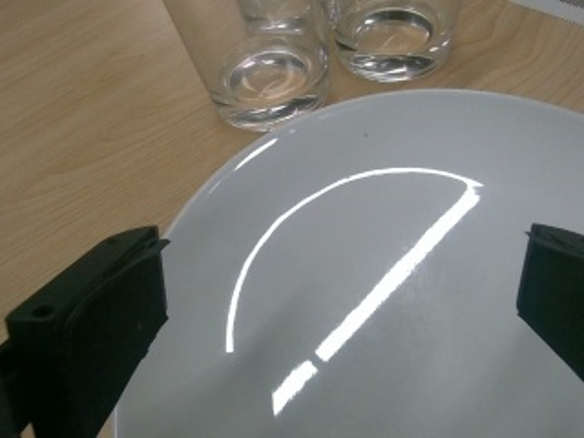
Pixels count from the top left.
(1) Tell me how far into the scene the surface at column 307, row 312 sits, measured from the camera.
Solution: 0.14 m.
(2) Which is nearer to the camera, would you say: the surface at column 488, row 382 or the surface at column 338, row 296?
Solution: The surface at column 488, row 382.
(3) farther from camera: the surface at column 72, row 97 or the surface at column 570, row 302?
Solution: The surface at column 72, row 97.
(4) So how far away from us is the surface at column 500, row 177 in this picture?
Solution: 0.15 m.
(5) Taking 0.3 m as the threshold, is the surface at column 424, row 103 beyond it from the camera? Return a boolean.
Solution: False
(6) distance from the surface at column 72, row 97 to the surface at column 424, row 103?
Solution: 0.21 m.
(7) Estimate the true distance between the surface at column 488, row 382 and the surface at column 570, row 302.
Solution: 0.06 m.
